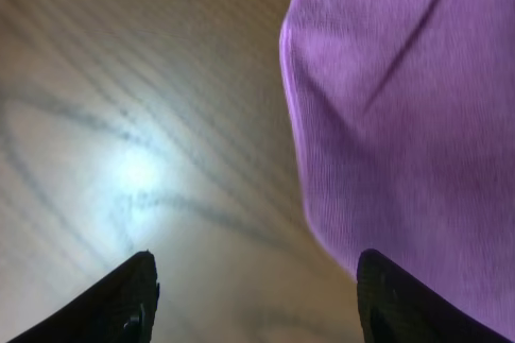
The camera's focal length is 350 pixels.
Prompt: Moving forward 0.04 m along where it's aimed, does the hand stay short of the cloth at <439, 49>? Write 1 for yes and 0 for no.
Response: 1

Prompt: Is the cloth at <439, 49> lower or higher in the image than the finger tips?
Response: higher

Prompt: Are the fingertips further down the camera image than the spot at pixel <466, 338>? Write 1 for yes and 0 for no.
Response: 0

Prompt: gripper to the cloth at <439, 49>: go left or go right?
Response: right

